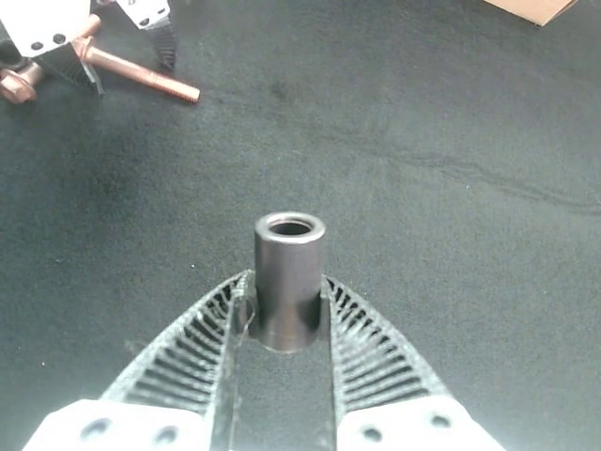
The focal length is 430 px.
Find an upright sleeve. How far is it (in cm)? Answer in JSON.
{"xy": [289, 263], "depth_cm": 11.8}
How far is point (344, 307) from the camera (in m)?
0.12
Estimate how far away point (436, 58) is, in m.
0.35
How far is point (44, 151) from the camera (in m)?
0.24
